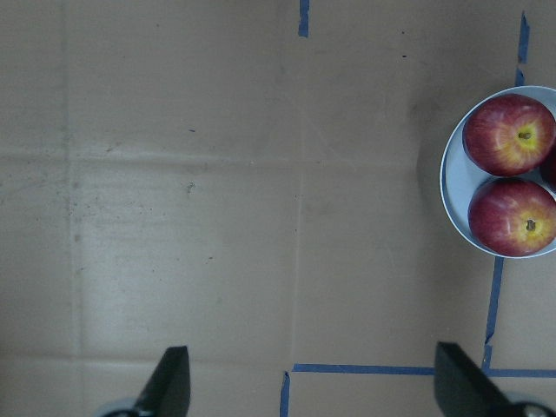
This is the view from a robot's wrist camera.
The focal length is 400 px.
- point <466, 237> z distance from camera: 43.0 cm.
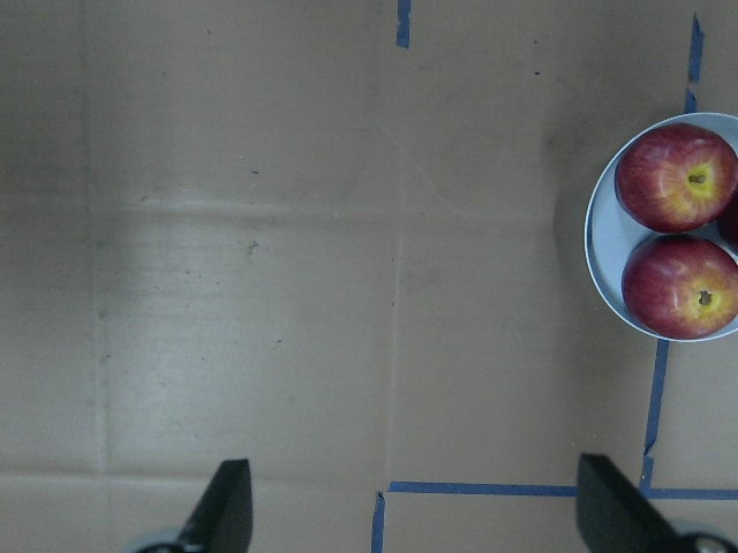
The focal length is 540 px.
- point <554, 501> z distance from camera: 47.4 cm.
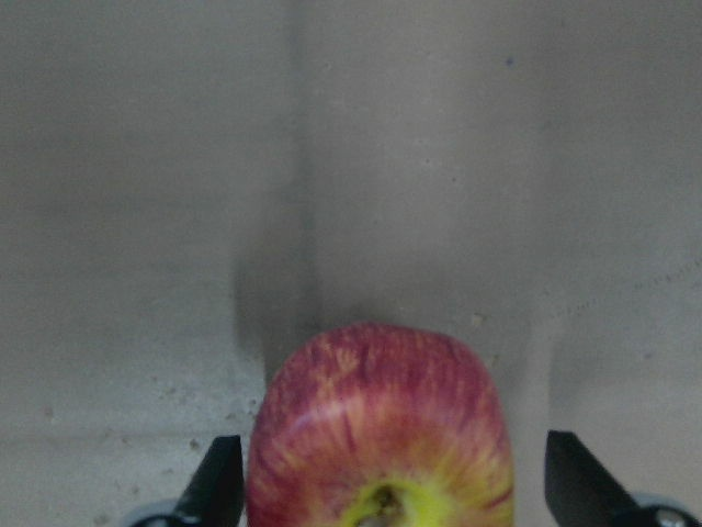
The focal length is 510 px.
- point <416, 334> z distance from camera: 13.2 cm.
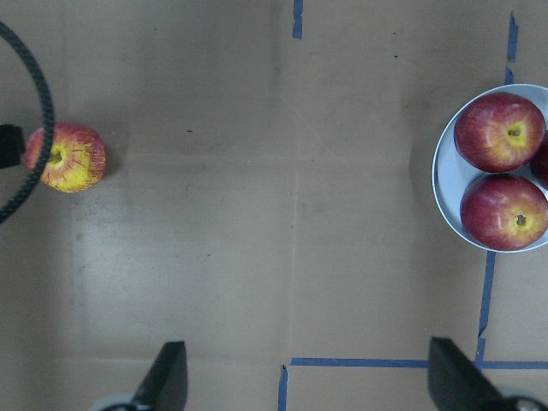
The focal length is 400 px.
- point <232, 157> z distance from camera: 43.8 cm.
